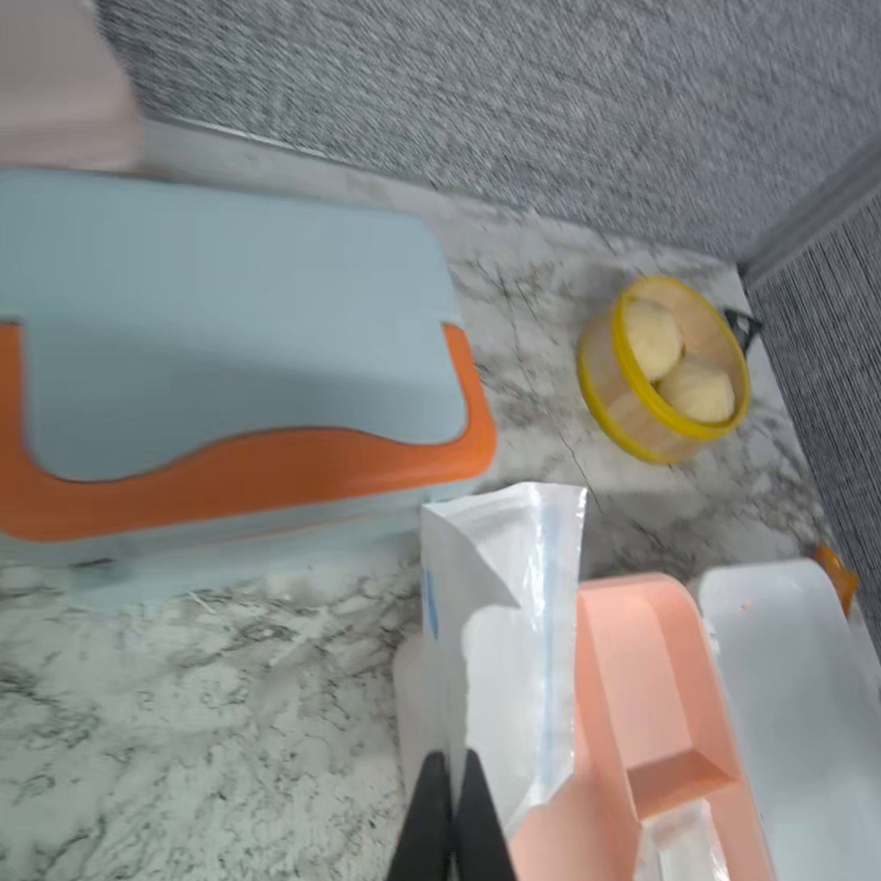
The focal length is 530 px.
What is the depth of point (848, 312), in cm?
64.9
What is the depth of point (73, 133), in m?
0.239
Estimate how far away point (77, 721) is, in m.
0.281
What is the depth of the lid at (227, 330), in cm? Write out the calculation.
Physical size ≈ 14.2 cm
Edges: (221, 191), (235, 515)
Size in the image = √((235 - 221)² + (515 - 191)²) = 324 px
Distance = focal length × physical size / size in the image = 530 × 14.2 / 324 = 23.2 cm
